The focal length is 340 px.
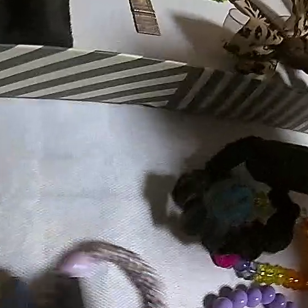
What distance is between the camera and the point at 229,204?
13.6 cm

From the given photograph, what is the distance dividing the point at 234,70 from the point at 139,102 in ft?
0.269

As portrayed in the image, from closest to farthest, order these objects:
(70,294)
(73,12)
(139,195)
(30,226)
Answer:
(70,294) → (30,226) → (139,195) → (73,12)

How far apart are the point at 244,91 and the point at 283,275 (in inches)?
3.64

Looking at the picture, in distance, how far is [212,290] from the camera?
0.468 feet

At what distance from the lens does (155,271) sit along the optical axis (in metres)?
0.137

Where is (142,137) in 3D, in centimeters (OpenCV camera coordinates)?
(-0.5, -0.8, 16.5)

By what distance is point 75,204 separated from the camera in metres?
0.137

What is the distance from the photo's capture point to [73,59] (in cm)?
13.2

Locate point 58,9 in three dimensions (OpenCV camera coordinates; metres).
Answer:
(-0.040, -0.069, 0.146)

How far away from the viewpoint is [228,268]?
0.493 ft

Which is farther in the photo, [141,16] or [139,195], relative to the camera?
[141,16]

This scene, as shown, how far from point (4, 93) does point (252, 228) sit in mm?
126

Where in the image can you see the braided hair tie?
[135, 273]

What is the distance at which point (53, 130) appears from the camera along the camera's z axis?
0.149 m

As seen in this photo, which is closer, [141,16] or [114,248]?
[114,248]

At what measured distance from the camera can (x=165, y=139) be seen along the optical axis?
0.169 m

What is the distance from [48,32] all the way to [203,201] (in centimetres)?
9.5
